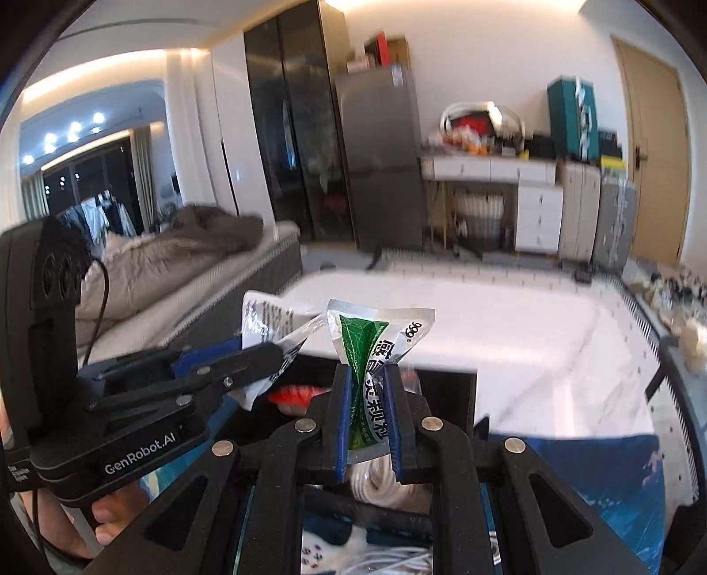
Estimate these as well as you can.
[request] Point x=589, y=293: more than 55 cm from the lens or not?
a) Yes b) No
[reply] a
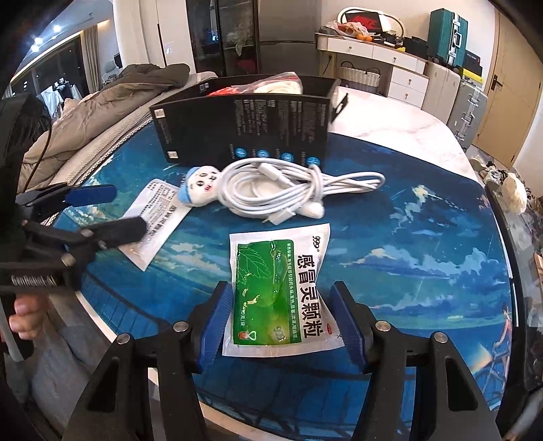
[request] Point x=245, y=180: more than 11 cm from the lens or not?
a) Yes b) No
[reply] a
